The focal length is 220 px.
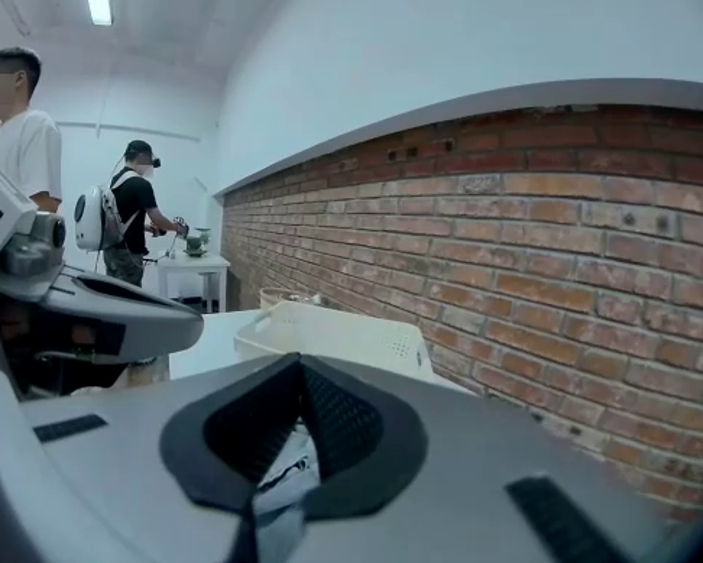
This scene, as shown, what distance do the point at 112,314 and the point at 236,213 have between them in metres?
2.13

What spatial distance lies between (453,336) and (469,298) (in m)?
0.11

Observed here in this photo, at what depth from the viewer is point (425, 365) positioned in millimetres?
382

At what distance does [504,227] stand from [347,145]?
585 millimetres

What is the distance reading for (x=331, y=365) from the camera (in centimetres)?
10.3

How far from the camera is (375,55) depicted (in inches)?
18.70

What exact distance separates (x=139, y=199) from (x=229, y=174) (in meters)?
0.82

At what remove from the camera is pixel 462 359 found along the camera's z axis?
58.0 cm

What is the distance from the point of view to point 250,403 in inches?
2.92

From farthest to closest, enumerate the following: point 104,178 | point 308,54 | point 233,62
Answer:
1. point 233,62
2. point 104,178
3. point 308,54

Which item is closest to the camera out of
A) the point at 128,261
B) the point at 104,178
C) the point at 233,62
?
the point at 128,261

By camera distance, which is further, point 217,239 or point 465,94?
point 217,239

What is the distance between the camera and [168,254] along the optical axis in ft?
4.84

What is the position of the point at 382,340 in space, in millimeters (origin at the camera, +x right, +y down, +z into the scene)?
(80, 150, 559)

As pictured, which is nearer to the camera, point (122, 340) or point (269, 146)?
point (122, 340)

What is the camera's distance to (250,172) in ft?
3.87

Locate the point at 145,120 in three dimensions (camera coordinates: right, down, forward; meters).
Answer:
(-2.215, -1.761, 1.323)

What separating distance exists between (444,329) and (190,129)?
305.0cm

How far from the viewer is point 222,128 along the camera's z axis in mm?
1770

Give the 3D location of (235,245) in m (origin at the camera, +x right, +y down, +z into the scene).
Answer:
(-1.122, -0.337, 1.889)

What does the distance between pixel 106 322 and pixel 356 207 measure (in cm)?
81.2

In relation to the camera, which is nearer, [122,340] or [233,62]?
[122,340]

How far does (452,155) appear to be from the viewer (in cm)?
54.2
